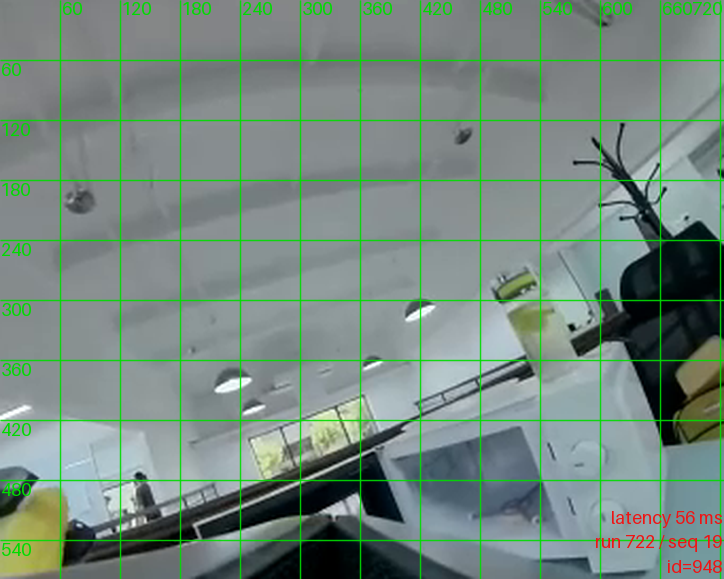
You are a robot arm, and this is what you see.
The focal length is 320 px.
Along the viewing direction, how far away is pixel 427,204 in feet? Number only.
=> 16.3
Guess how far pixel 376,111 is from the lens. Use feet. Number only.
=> 10.5
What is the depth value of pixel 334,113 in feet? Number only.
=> 9.9
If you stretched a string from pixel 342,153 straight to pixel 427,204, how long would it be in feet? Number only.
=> 6.2
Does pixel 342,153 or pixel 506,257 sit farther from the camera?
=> pixel 506,257
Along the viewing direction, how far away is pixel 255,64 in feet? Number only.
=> 7.3
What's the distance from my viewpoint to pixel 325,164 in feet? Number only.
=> 11.7
